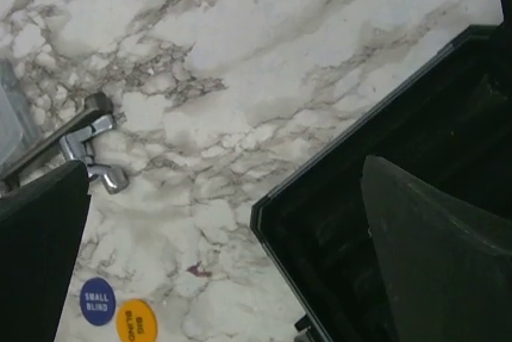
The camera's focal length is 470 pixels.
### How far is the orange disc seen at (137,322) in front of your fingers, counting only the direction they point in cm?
5.2cm.

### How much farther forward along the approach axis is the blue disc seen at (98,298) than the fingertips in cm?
7.9cm.

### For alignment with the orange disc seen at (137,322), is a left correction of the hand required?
Yes.

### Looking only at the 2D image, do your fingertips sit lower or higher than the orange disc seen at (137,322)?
Higher.

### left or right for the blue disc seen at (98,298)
Left.

